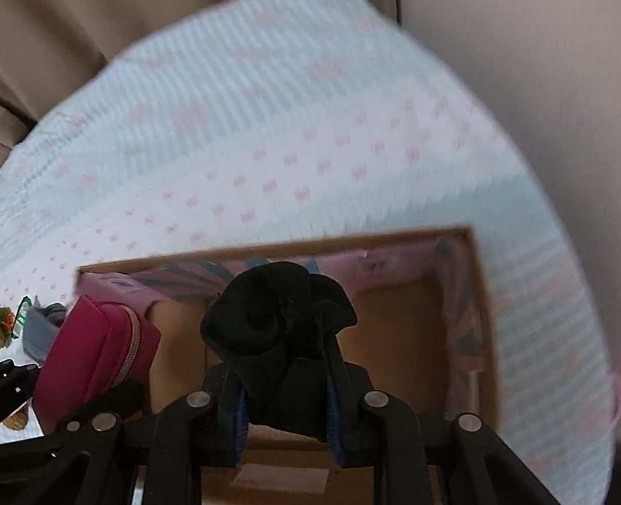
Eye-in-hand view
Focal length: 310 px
The depth of the spot at pixel (133,196) is 37 centimetres.
The segment joining the spot at pixel (28,169) and the spot at pixel (286,471) has a length of 73 centimetres.
Of the open brown cardboard box near (483,320) and the spot at pixel (490,58), the camera is closer to the open brown cardboard box near (483,320).
The estimated depth of the spot at pixel (286,471) from the camera is 19 centimetres.
Looking through the camera, the spot at pixel (447,460) is about 6 centimetres away.
Taking depth into account, the open brown cardboard box near (483,320) and the spot at pixel (490,58) are 52 centimetres apart.
